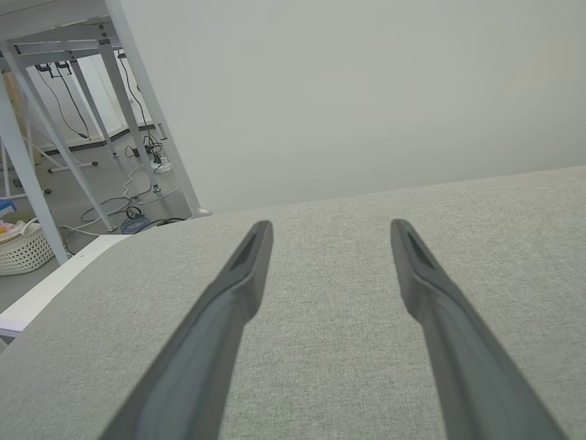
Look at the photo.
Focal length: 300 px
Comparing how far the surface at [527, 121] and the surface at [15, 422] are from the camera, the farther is the surface at [527, 121].
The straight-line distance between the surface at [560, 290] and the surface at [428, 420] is 14.8 cm.
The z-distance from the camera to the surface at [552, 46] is 47.0 cm.
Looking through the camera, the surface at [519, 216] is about 29.4 cm away.
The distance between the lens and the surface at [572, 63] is 48.0 cm.
